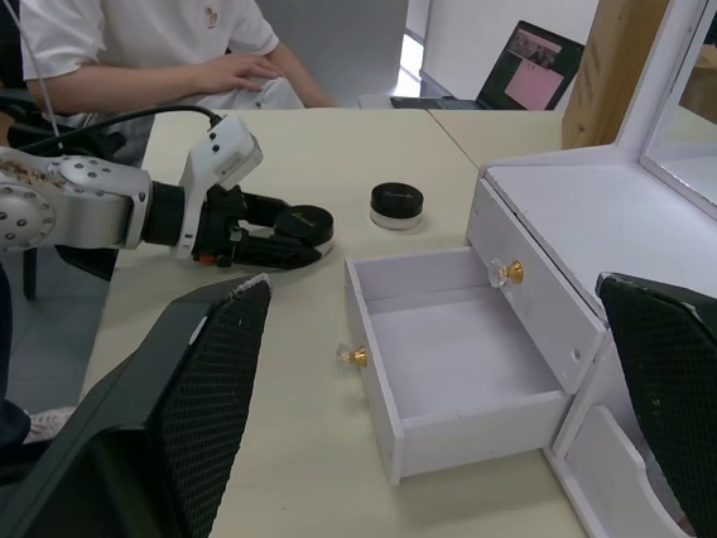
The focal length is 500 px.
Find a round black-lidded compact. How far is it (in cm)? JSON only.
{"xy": [397, 203], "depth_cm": 47.4}
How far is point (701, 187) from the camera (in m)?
0.32
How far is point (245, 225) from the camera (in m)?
0.44
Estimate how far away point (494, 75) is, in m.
1.22
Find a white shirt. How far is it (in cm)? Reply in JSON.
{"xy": [102, 4], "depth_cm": 82.3}
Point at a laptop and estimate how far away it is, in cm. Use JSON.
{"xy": [534, 71], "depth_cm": 108.5}
